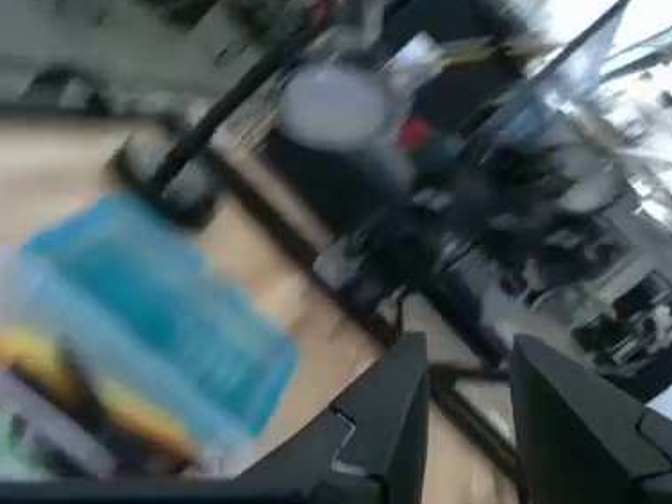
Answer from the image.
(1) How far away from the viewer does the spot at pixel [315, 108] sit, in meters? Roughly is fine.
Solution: 0.64 meters
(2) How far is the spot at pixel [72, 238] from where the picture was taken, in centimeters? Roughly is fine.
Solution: 58 centimeters
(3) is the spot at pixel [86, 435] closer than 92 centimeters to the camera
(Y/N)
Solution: Y
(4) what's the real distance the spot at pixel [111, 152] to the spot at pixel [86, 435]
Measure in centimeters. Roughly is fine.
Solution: 47 centimeters
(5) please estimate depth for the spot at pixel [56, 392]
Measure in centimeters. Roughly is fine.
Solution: 43 centimeters
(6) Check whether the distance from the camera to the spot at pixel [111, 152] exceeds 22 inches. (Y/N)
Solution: Y
